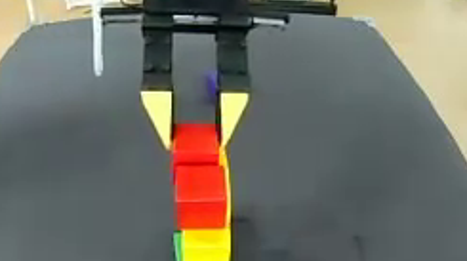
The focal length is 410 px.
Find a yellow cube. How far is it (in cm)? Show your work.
Location: (203, 246)
Endpoints: (182, 249), (229, 249)
Size in the image = 229 - 182 = 47 px
Actual size ~ 3.0 cm
Distance from the camera = focal length * actual size / size in the image = 410 * 3.0 / 47 = 26.2 cm
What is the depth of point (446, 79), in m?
2.052
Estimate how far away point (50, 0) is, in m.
2.908
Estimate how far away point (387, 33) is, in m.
2.430
